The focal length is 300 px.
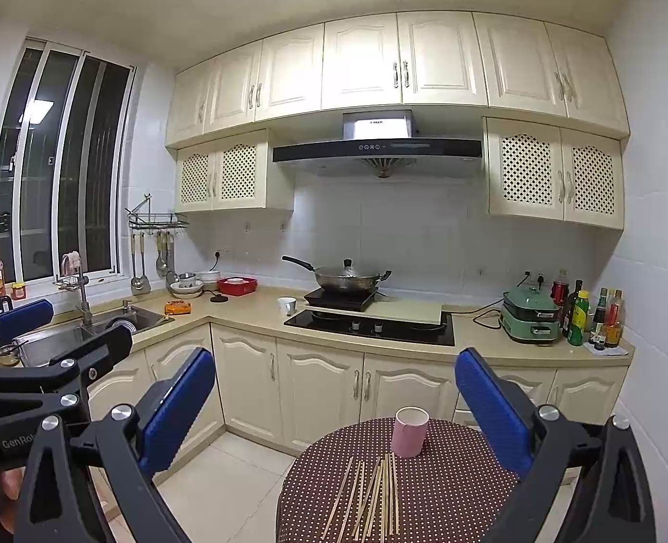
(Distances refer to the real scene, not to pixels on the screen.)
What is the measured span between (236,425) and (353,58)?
6.570 feet

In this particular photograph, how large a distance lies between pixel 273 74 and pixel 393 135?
2.324 ft

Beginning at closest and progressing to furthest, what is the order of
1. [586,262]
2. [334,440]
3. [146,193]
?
[334,440]
[586,262]
[146,193]

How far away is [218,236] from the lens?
202.0 centimetres

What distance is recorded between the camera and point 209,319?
1.394m

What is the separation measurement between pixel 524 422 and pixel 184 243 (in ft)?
6.942

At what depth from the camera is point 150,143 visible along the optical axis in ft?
4.813

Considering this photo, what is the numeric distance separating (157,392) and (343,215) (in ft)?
5.405

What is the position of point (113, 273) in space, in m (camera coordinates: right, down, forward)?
(-1.306, 0.017, 1.408)

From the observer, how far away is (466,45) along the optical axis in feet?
3.007

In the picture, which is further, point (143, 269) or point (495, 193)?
point (143, 269)

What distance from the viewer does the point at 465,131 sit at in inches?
49.56

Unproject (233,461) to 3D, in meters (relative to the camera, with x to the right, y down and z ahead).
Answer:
(-0.537, 1.021, 1.294)

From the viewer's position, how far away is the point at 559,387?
2.870 feet

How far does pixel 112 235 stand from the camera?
1383mm

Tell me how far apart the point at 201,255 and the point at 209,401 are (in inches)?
42.40

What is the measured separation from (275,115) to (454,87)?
0.836 meters

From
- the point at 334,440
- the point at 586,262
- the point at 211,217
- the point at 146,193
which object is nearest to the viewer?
the point at 334,440

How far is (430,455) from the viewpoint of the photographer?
61.1cm

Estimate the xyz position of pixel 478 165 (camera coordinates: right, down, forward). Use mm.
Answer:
(644, -466, 1154)

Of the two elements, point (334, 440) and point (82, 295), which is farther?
point (82, 295)

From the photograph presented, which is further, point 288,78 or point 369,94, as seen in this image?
point 288,78

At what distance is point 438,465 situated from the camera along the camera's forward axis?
22.54 inches
